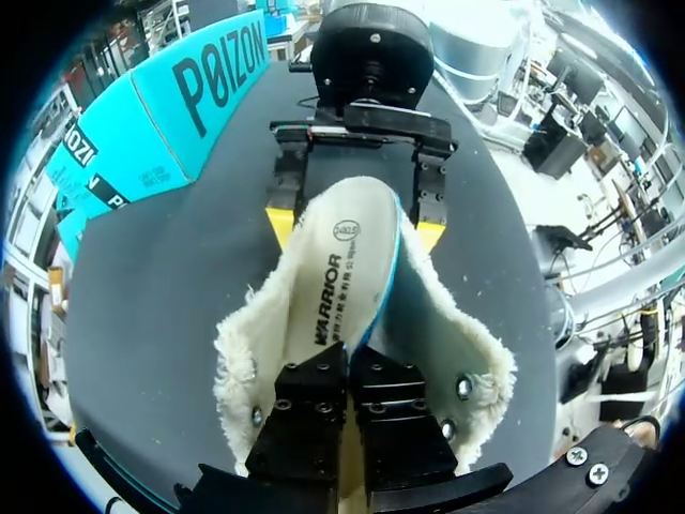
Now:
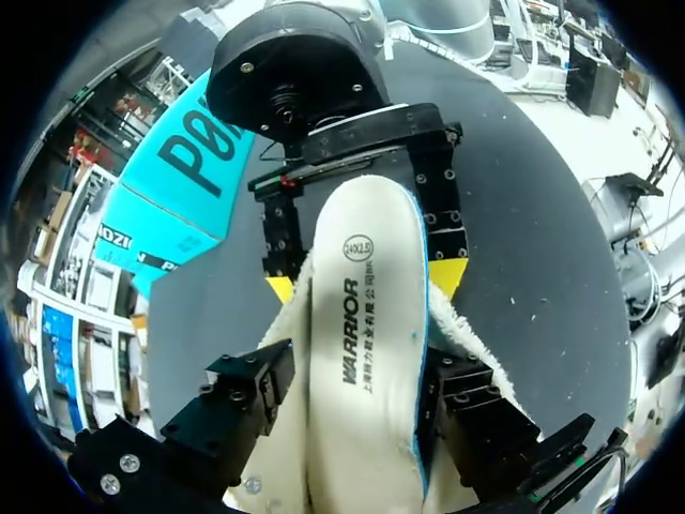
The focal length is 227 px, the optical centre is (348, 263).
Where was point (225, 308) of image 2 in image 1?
[185, 251]
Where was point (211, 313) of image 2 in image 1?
[165, 255]
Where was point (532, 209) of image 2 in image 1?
[485, 221]
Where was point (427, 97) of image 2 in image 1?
hidden
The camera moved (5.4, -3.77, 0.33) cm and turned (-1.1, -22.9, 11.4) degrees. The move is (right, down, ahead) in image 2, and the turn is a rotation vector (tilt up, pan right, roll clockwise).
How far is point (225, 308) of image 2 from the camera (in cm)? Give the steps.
Match in image 1: (185, 251)
Lens distortion: too large to triangulate
Depth: about 19.7 cm
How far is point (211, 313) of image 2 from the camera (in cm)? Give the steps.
Match in image 1: (165, 255)
Lens distortion: too large to triangulate
Depth: about 20.3 cm
